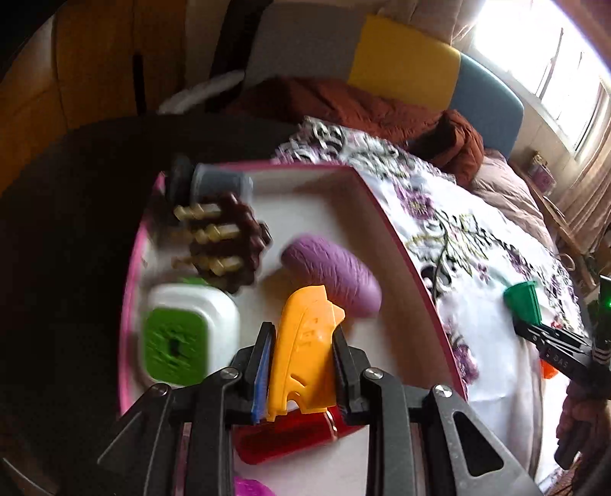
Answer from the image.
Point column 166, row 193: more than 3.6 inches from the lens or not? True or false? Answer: True.
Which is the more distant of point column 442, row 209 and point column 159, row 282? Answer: Point column 442, row 209.
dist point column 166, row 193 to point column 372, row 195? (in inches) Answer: 6.6 inches.
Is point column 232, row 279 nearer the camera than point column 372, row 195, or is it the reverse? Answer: Point column 232, row 279.
